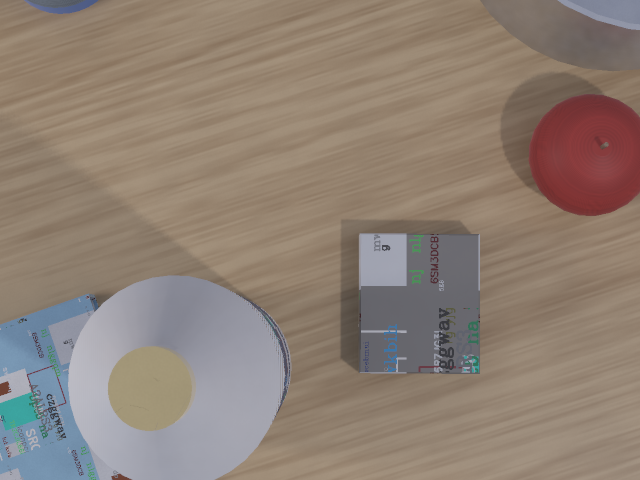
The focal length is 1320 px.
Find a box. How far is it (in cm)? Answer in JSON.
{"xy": [419, 303], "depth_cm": 75.8}
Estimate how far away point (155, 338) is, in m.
0.501
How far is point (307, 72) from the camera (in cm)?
79.3
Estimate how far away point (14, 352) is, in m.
0.760
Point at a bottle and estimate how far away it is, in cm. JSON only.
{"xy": [177, 379], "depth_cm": 47.1}
